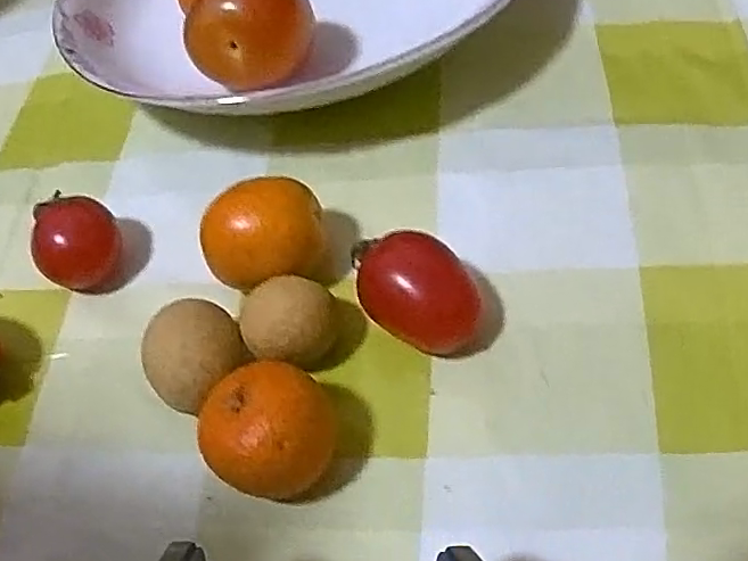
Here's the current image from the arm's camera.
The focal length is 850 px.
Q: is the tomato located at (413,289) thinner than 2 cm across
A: no
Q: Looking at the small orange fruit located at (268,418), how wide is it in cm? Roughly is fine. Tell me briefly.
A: To grasp the small orange fruit located at (268,418), the gripper must open about 3 cm.
